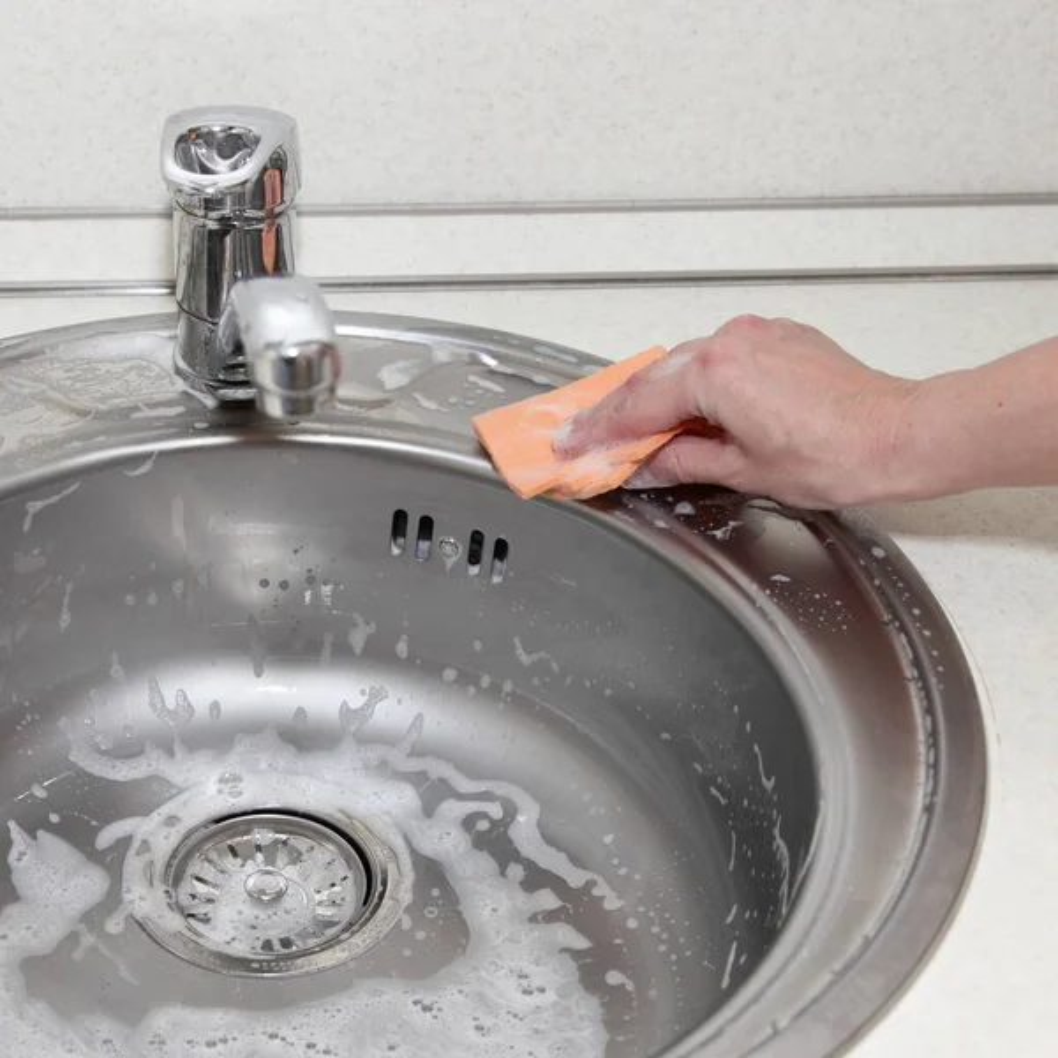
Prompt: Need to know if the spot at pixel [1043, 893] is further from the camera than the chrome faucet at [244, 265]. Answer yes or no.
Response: No

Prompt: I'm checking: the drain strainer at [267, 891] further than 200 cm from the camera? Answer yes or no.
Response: No

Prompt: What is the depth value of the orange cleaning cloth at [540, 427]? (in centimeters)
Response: 90.1 cm

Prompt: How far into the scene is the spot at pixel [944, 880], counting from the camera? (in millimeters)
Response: 735 mm

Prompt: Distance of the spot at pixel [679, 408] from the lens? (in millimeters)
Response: 860 mm

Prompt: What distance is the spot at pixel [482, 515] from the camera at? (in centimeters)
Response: 92.9 cm

